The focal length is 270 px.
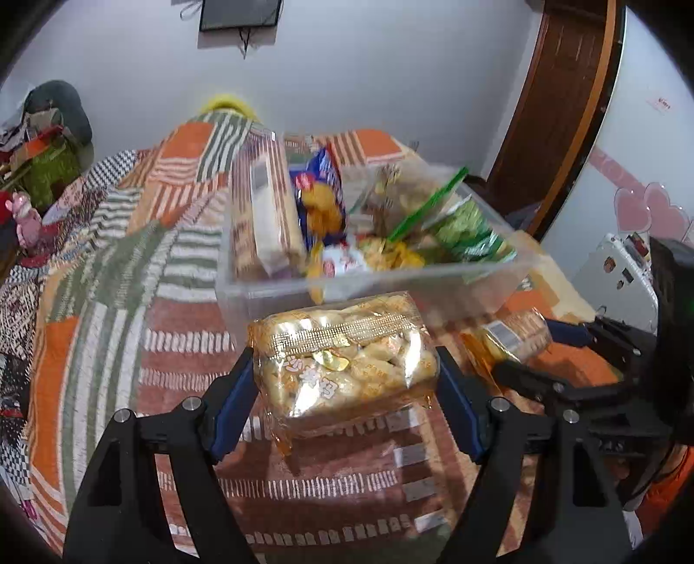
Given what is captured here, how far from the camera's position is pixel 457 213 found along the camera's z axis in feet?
0.67

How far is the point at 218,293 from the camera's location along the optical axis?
0.12 metres

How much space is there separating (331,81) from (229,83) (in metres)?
0.57

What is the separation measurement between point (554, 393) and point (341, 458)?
12.7cm

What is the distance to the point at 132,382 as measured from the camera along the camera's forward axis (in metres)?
0.14

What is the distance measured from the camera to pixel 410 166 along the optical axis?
19.5 cm

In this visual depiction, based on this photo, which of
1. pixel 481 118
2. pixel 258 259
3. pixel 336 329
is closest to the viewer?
pixel 336 329

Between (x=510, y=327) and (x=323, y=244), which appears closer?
(x=510, y=327)

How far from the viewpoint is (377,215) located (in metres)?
0.23

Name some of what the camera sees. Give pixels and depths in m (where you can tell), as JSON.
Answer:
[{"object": "clear plastic bin", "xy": [278, 290]}, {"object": "wooden door", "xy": [560, 108]}, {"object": "white appliance", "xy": [620, 269]}, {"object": "biscuit pack", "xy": [512, 334], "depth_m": 0.154}]

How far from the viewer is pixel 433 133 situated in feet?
5.51

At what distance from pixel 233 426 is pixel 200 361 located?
12.1 cm

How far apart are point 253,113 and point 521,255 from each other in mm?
1521

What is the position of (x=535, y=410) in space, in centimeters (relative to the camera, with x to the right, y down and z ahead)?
(15.5, 10.7, 16.1)

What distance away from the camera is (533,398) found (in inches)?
4.40

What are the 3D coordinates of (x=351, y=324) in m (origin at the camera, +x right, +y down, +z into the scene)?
(0.001, 0.018, 0.107)

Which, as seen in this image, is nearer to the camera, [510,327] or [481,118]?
[510,327]

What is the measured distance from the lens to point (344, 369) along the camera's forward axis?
0.10 meters
